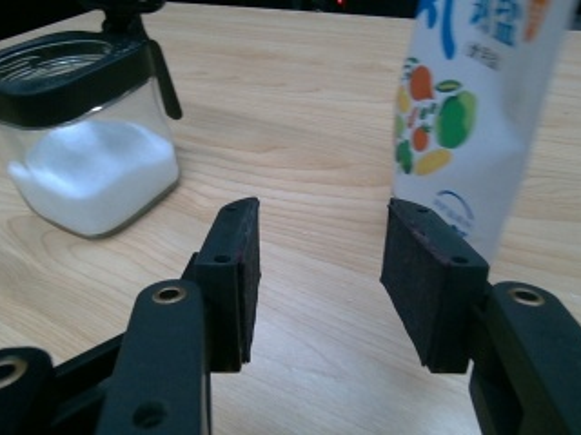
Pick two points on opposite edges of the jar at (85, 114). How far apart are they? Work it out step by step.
Physical span: about 10.2 cm
Endpoints: (36, 40), (147, 208)
Span in the image = sqrt((147 - 36)^2 + (208 - 40)^2) = 201 px
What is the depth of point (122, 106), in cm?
18.8
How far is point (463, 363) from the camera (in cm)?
7.7
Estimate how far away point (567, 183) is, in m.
0.219
